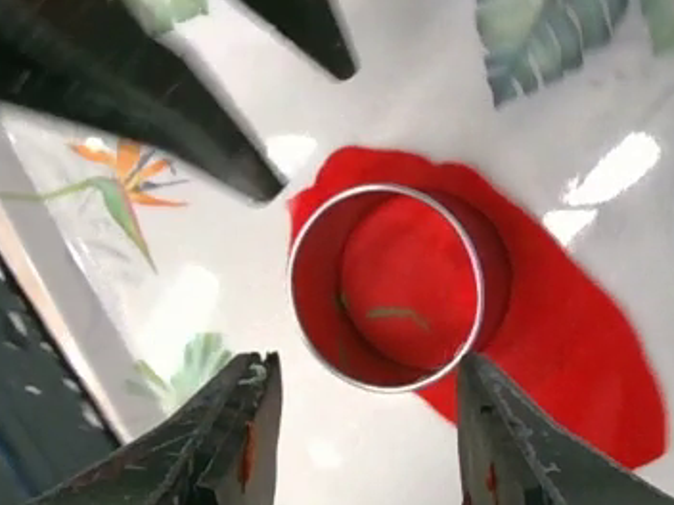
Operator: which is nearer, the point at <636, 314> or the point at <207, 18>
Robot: The point at <636, 314>.
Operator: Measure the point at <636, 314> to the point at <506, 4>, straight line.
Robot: 11.5 cm.
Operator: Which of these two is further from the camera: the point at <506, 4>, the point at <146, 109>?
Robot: The point at <506, 4>.
